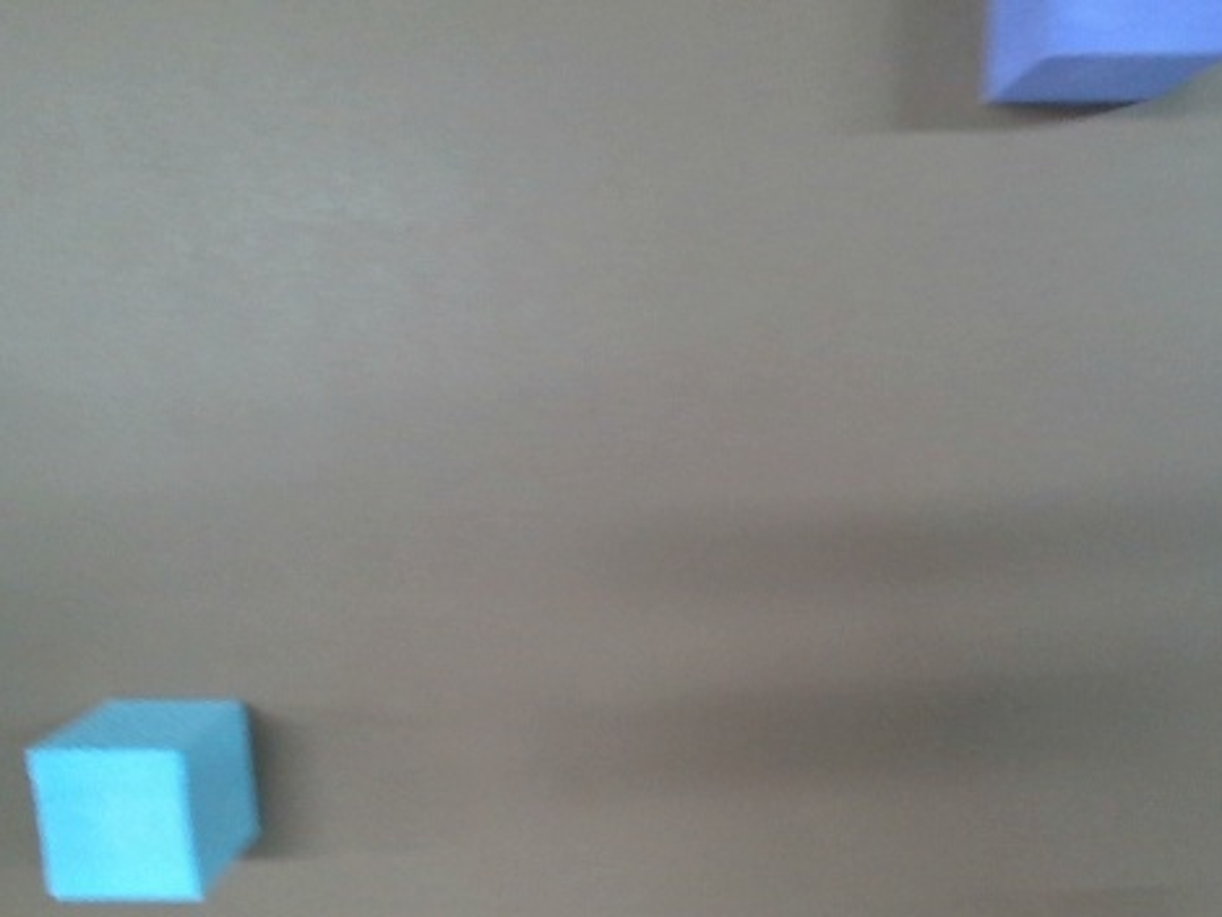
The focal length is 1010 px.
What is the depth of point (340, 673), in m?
0.428
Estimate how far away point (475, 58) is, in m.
0.374
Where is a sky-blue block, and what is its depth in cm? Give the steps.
Position in the image: (144, 793)
Endpoints: (35, 801), (256, 801)
Size in pixels = 256 − 35 = 221 px
Real size ≈ 8.4 cm
Distance = focal length × real size / size in pixels = 1010 × 8.4 / 221 = 38.4 cm
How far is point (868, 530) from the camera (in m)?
0.410
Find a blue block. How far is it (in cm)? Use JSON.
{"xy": [1082, 29], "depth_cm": 31.0}
